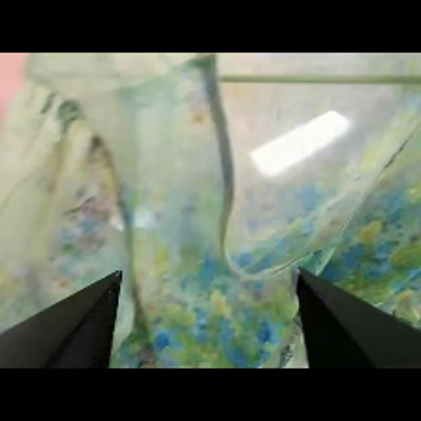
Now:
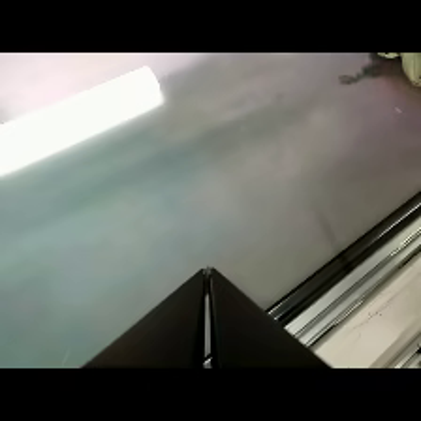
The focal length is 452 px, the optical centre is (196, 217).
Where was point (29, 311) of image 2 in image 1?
out of view
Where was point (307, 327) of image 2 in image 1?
out of view
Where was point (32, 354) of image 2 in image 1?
out of view
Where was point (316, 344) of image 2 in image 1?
out of view
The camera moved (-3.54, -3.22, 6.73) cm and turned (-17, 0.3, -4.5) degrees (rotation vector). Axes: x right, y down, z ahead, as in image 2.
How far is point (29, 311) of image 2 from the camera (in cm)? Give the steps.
In image 1: out of view, so can't triangulate
Estimated depth ~ 43.9 cm
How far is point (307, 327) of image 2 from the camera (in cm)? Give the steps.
In image 1: out of view, so can't triangulate
Estimated depth ~ 55.7 cm
